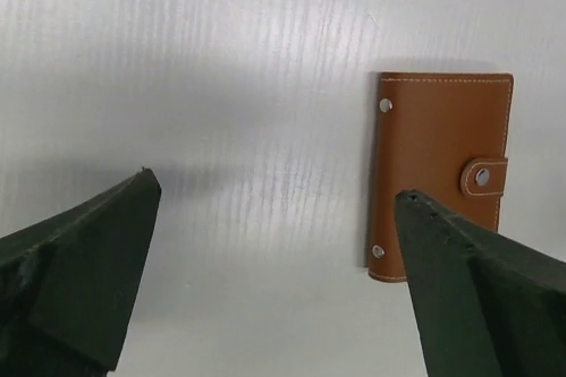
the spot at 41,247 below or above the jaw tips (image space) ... below
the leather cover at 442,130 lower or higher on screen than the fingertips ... higher
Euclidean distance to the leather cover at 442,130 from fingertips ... 4.1 inches
